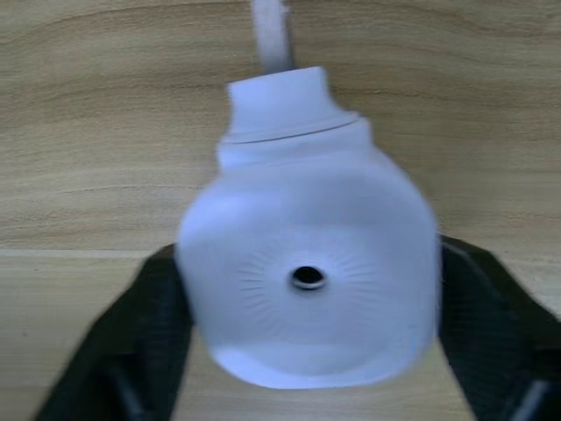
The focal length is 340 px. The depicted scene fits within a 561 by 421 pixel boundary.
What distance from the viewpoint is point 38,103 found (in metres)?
0.105

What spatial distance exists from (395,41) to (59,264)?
0.141 m

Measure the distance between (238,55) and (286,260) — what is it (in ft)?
0.190

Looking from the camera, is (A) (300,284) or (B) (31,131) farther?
(B) (31,131)

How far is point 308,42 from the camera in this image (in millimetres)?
91

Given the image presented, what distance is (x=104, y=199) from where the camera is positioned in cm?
11.6

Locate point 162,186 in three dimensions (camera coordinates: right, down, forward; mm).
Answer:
(-40, -7, 112)

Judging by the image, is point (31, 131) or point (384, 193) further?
point (31, 131)

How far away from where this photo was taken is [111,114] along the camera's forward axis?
0.104 m

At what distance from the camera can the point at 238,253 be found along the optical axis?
7.4 cm

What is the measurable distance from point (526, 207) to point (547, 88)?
35mm

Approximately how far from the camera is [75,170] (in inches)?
4.44

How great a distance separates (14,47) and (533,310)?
0.149 metres

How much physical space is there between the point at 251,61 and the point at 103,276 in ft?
0.319

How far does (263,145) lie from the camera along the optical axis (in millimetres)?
75

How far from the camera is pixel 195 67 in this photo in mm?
97

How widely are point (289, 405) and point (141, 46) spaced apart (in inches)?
5.54

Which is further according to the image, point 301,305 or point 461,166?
point 461,166

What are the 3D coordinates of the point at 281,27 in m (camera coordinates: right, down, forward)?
(0.000, -0.049, 0.091)

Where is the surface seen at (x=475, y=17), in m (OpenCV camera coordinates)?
(0.050, -0.049, 0.087)

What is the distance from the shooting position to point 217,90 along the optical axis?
0.325 ft
